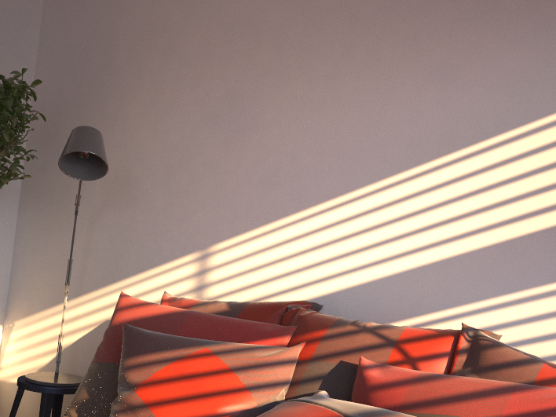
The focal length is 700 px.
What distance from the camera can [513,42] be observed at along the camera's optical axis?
2424 millimetres

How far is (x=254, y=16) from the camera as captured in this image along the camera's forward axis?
3.14m

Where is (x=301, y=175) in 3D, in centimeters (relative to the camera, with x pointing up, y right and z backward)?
(13, 9, -287)

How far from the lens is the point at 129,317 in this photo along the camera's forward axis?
2.51 meters

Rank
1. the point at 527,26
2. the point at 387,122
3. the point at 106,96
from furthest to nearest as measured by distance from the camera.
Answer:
the point at 106,96
the point at 387,122
the point at 527,26

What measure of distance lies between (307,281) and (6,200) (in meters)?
2.09

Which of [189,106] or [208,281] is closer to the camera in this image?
[208,281]

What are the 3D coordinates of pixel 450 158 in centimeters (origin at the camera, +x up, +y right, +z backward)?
(17, 61, -249)

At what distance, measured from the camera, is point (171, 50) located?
135 inches

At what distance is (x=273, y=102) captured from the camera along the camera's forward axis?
3.00 meters

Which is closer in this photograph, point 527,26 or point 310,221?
point 527,26

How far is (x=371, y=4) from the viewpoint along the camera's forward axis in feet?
9.14

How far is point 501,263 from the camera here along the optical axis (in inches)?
91.8

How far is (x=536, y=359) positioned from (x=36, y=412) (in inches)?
108

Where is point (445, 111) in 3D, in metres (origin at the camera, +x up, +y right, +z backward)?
(0.34, 0.60, -2.53)

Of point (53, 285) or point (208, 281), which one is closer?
point (208, 281)

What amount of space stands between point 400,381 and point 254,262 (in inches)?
45.3

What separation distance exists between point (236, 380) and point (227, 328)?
1.08 feet

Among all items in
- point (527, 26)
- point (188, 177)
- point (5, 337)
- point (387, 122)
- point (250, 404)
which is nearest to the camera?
point (250, 404)

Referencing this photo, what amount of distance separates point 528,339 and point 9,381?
2.92 meters

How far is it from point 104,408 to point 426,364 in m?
1.05

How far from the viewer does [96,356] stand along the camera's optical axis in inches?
96.3

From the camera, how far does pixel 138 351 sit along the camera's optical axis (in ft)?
7.18
